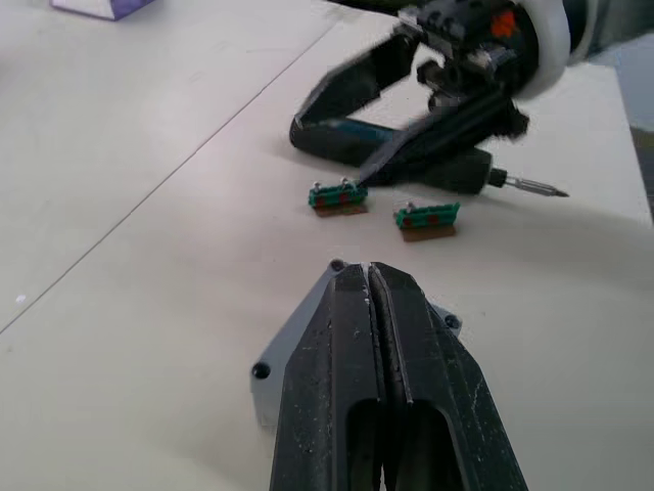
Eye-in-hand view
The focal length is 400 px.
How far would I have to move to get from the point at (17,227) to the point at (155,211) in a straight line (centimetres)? I'd say 9.2 cm.
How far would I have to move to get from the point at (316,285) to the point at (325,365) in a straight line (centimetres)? I'd say 13.1 cm.
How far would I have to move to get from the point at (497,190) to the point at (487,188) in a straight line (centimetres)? I'd say 0.8 cm.
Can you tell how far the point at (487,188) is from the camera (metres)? It's roughly 0.345 m from the lens.
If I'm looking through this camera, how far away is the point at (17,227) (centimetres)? About 27.5 cm.
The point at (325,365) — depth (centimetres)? Depth: 6.4 cm.
